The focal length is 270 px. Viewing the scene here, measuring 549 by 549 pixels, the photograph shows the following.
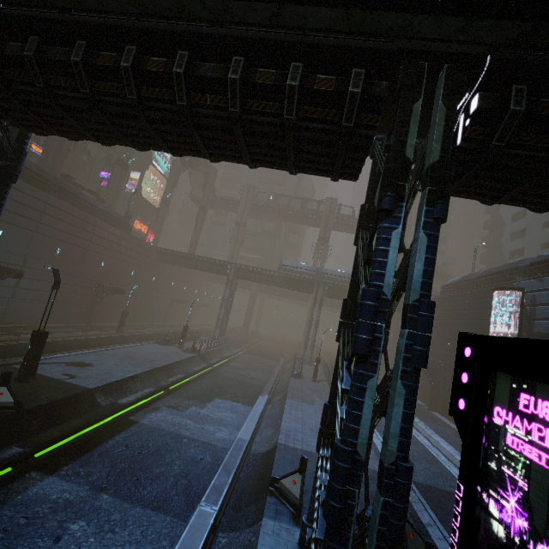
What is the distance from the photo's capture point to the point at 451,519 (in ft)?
32.8

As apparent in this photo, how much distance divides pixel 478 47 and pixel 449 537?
13.8 m

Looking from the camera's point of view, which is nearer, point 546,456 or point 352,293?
point 546,456

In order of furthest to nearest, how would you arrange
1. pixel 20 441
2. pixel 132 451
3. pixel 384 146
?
pixel 132 451 → pixel 20 441 → pixel 384 146

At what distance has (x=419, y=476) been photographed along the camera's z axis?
12.8 meters

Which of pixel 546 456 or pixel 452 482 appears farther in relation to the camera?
pixel 452 482

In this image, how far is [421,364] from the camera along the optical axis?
16.9ft

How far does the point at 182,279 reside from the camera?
54.2 m

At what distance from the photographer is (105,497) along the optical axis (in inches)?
349

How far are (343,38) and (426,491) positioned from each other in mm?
16111

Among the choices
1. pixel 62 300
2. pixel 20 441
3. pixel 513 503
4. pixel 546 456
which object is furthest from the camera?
pixel 62 300

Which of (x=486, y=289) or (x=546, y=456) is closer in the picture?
(x=546, y=456)

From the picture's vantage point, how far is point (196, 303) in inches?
2430

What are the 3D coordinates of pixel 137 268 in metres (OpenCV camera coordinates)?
(-19.97, -0.81, 40.06)

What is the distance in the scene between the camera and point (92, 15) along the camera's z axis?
22.0ft

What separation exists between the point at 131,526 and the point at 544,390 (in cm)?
1070

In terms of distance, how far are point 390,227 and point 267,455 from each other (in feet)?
39.6

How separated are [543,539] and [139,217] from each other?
60095mm

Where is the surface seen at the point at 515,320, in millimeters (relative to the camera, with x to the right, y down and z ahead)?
(17250, 3278, 19609)

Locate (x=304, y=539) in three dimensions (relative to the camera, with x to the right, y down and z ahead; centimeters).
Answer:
(79, 685, 709)

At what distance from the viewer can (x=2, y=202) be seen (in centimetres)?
995

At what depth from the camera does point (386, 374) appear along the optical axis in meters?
6.48

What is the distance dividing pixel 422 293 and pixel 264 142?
544 centimetres
